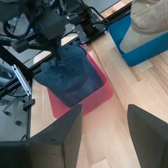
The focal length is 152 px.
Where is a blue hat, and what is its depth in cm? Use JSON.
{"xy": [72, 74], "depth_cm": 44.8}
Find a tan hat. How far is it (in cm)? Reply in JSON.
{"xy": [158, 16], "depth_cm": 38.7}
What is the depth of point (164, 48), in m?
0.447
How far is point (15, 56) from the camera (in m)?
0.668
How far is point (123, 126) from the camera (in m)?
0.384
